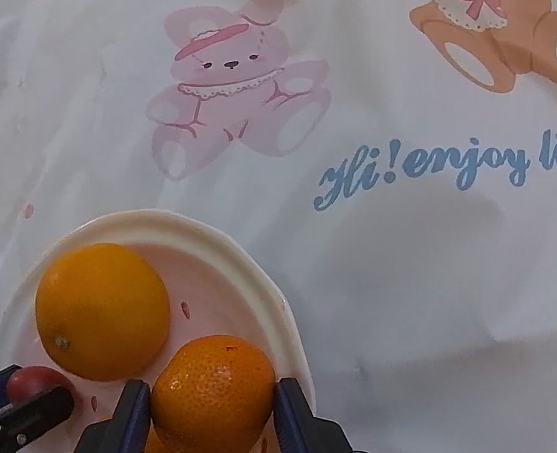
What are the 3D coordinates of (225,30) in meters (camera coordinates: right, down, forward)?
(-0.030, -0.132, 0.236)

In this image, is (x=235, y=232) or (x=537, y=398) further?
(x=235, y=232)

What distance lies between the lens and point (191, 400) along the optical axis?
10.3 cm

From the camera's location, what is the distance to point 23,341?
0.601 feet

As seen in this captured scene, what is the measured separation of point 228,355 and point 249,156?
0.107m

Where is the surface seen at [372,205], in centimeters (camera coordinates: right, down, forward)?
(3.6, -0.9, 14.5)

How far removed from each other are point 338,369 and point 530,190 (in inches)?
4.04

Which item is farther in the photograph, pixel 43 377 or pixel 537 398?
pixel 43 377

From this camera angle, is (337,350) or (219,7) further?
(219,7)

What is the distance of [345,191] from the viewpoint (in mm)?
154

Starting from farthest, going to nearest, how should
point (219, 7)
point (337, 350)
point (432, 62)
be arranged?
1. point (219, 7)
2. point (432, 62)
3. point (337, 350)

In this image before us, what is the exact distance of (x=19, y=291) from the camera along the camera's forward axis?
0.188 meters

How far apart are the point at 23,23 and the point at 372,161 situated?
0.452 m

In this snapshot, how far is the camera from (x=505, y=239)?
0.402 feet

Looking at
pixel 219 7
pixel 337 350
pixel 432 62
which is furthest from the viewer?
pixel 219 7

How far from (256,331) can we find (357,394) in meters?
0.046

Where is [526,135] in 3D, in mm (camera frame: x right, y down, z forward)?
(110, -44, 143)

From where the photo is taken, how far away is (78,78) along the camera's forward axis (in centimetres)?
27.1

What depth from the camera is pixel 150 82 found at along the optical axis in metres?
0.237

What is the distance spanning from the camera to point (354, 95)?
0.171 m

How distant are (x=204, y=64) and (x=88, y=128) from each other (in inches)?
3.54

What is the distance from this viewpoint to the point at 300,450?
8.1cm
